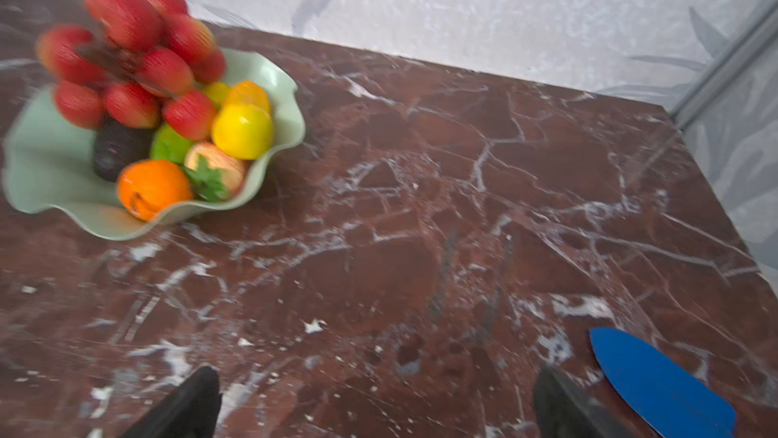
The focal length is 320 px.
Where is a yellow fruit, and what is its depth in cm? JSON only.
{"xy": [242, 128], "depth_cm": 24.8}
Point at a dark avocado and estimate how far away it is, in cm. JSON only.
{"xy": [119, 143], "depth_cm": 27.3}
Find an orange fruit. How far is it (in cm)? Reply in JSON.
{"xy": [154, 184], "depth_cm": 24.2}
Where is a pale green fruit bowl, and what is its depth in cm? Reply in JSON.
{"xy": [47, 173], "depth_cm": 24.8}
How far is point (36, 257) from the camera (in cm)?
25.9
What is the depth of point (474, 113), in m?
0.417
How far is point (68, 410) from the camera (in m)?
0.202
